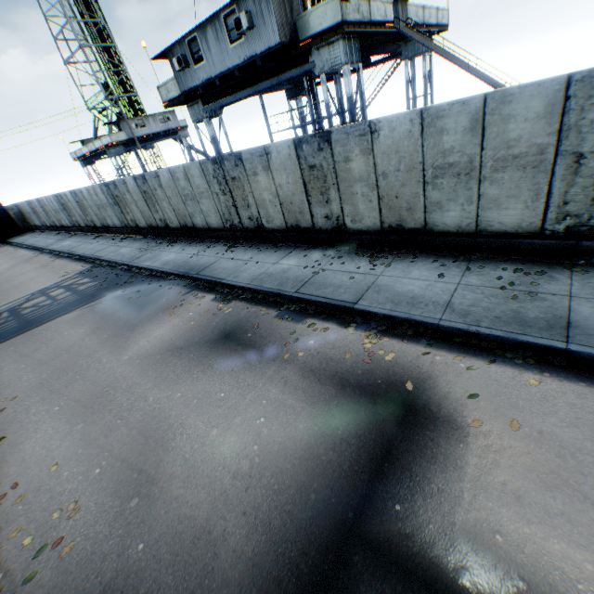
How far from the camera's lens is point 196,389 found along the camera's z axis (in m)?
6.12

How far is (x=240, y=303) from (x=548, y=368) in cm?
695

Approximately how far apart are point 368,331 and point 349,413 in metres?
2.02

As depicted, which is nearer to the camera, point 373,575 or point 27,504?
point 373,575

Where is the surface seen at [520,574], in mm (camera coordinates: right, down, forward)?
(2148, 2665, 2857)

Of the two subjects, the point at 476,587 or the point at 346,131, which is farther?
the point at 346,131

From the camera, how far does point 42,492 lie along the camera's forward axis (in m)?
4.95

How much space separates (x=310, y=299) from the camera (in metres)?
7.62

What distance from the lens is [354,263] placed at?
8.66 metres

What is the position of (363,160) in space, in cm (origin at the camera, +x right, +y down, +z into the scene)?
(176, -364, 789)

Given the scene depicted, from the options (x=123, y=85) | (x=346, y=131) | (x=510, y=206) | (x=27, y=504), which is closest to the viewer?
(x=27, y=504)

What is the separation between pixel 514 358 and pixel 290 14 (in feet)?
45.1

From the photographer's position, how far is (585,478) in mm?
3346

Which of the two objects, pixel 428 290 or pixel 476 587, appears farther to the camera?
pixel 428 290

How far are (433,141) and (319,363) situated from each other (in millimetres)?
5565

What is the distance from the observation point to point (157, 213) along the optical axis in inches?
636

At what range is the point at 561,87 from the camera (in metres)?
5.15

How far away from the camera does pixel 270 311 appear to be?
26.1ft

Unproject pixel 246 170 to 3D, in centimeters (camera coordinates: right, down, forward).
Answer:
(-180, -451, 1058)

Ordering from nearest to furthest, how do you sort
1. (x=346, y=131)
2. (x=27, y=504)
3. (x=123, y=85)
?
(x=27, y=504), (x=346, y=131), (x=123, y=85)

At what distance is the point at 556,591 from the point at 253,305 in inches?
282

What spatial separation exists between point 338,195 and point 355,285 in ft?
10.0

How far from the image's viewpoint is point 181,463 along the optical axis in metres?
4.76
